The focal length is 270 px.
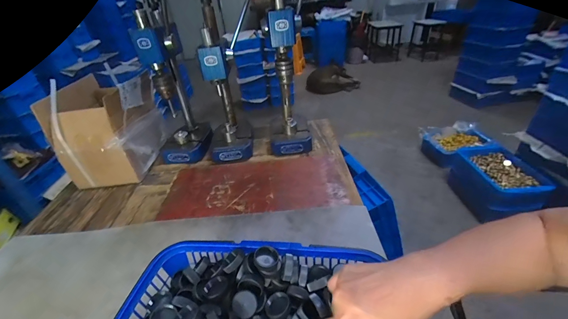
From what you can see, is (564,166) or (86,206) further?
(564,166)

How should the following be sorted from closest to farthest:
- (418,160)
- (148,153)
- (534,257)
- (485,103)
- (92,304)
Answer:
(534,257) → (92,304) → (148,153) → (418,160) → (485,103)

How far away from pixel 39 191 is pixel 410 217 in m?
1.738

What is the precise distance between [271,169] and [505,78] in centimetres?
196.6

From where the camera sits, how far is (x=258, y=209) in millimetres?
588

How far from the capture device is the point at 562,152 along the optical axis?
1.016 m

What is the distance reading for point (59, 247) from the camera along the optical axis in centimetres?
54.0

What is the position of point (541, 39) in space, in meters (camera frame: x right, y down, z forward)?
(1.685, -0.783, 1.734)

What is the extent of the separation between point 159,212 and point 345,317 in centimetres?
50.0

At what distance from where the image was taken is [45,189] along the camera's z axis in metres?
1.241

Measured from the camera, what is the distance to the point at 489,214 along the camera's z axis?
47.17 inches

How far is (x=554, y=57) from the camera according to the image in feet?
5.906

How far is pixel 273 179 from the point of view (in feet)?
2.202

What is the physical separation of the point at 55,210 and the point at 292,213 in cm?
60.7

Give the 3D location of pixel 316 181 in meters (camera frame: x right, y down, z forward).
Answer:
(0.080, 0.054, 0.658)

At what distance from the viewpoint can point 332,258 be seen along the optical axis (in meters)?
0.386

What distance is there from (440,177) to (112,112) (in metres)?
1.509

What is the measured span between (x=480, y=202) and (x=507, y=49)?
42.86 inches

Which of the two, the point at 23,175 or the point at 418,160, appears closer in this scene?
the point at 23,175

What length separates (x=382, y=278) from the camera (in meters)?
0.259

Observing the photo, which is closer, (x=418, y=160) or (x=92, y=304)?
(x=92, y=304)

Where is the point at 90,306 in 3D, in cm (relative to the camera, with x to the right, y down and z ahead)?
(-31.4, 23.9, 43.0)

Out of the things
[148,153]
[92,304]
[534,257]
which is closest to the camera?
[534,257]
